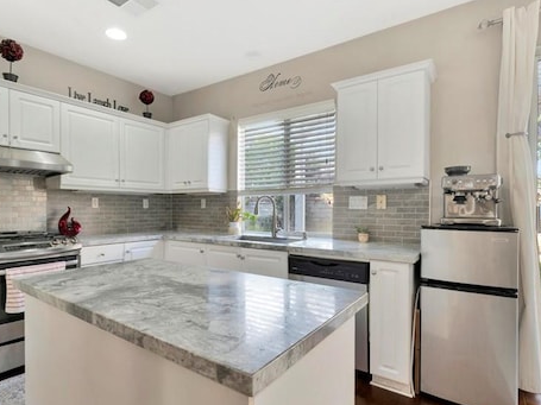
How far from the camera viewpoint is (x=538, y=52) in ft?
7.80

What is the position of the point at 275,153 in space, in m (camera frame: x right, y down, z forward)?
(0.04, -0.52, 3.60)

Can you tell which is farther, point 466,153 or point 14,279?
point 466,153

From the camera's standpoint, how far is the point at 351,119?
2.73 m

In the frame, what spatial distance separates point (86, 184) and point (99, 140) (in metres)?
0.47

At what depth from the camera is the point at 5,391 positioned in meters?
2.05

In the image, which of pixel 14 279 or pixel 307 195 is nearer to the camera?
pixel 14 279

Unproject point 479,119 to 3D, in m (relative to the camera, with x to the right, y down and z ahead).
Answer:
(1.51, -0.60, 2.53)

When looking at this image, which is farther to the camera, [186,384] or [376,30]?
[376,30]

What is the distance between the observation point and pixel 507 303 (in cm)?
197

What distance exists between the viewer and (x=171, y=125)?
3902mm

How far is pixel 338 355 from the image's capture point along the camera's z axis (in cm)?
107

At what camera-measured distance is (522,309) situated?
223 centimetres

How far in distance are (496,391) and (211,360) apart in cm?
207

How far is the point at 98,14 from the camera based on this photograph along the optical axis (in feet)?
8.36

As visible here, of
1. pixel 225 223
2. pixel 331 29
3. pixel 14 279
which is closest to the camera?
pixel 14 279

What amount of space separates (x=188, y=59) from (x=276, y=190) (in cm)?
163

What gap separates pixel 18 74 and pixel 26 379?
2.86 metres

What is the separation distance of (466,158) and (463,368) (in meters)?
1.45

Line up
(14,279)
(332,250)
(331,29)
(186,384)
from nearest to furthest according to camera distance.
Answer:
(186,384) < (14,279) < (332,250) < (331,29)

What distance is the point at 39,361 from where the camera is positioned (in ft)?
4.10

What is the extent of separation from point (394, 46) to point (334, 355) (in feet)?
8.92

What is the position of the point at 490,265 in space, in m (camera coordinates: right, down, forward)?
(1.28, 0.37, 2.02)
